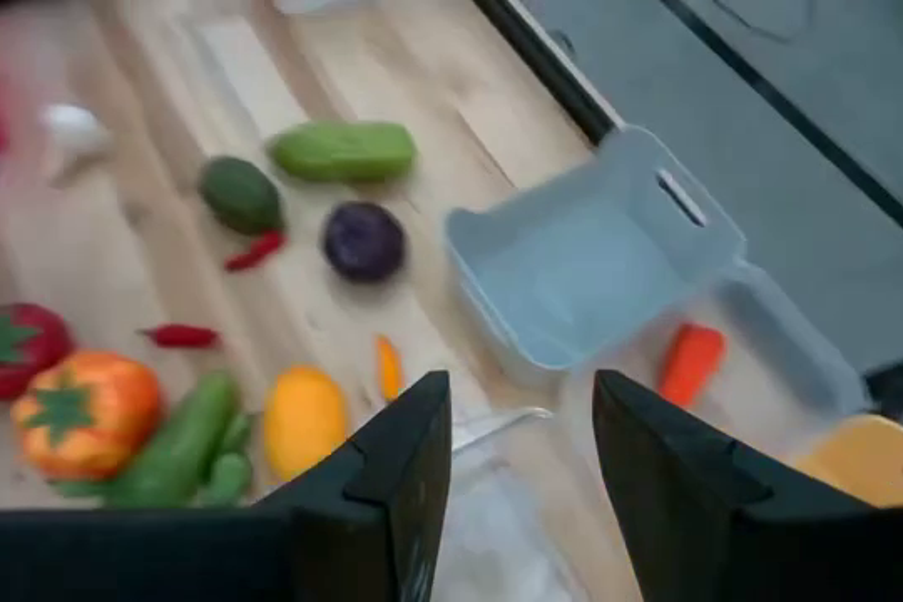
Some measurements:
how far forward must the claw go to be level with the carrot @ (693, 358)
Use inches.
I'd say 10.5in.
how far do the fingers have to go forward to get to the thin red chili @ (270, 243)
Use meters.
Estimated 0.331m.
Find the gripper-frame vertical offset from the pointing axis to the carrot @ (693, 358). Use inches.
The up/down move of the end effector in its own frame that lines it up with the carrot @ (693, 358) is 4.9in down.
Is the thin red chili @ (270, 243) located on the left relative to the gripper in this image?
yes
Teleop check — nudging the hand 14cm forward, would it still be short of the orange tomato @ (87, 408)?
yes
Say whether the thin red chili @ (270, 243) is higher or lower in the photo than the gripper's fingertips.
The thin red chili @ (270, 243) is higher in the photo.
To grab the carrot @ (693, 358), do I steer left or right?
It's right for the carrot @ (693, 358).
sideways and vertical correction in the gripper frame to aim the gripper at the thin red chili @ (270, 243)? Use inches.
You'd move 7.0in to the left and 2.1in down.
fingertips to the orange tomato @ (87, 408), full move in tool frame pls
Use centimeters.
Move the gripper 24.4cm to the left, 11.8cm down and 18.5cm forward.
